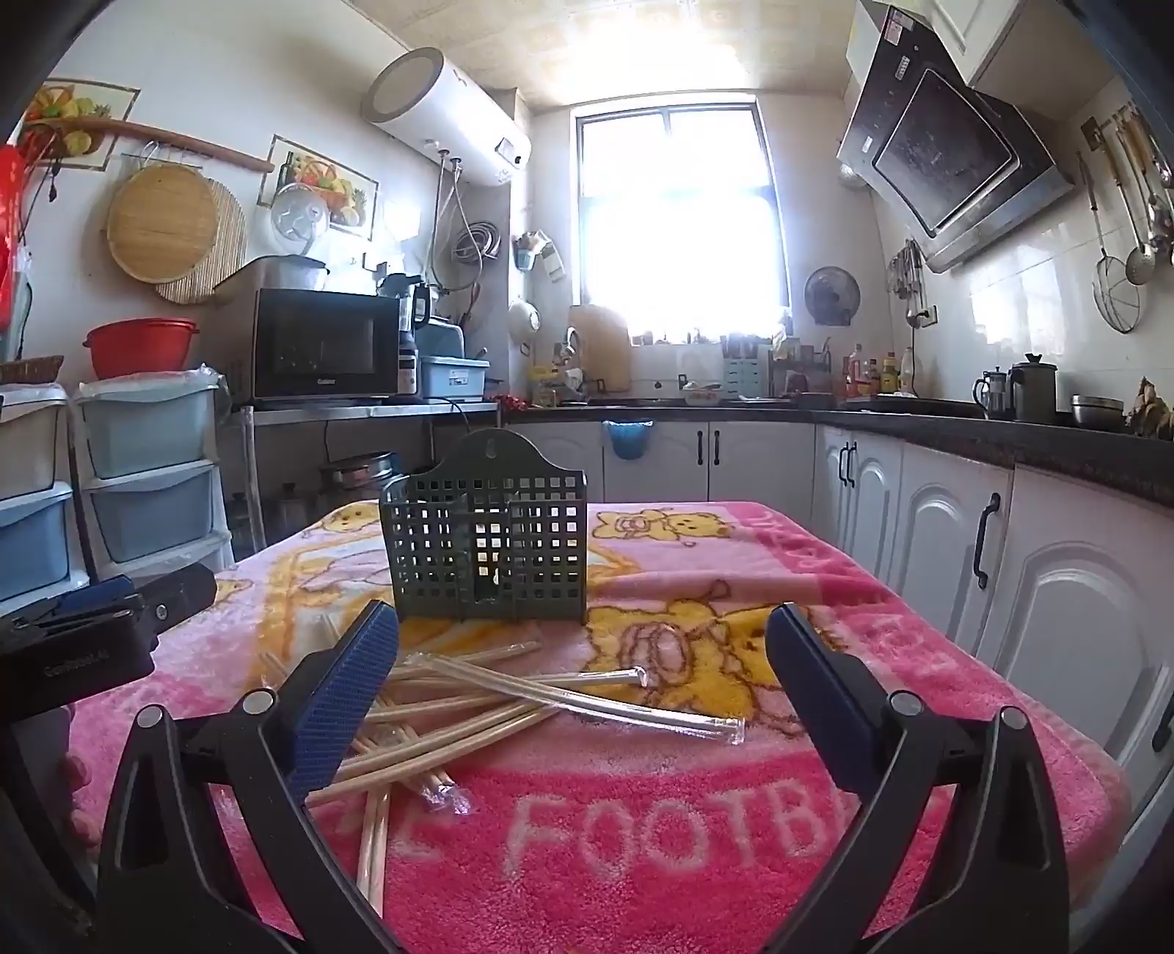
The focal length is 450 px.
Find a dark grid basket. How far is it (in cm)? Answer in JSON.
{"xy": [483, 534], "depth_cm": 37.0}
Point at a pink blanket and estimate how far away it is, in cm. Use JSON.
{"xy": [601, 836], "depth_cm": 15.3}
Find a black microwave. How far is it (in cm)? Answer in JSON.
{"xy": [279, 343], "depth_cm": 81.2}
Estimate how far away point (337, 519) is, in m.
0.735
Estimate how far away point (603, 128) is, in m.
2.200
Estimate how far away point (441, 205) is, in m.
1.684
